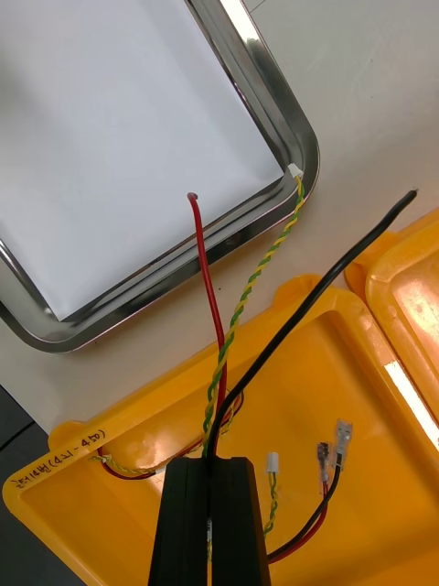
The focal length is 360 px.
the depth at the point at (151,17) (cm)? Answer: 23.5 cm.
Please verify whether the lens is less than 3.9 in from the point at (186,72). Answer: Nope.
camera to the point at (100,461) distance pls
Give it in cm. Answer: 33.6 cm.
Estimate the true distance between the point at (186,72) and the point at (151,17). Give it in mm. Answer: 39 mm.
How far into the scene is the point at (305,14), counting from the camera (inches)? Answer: 9.2 in.
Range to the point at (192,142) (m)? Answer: 0.256 m.
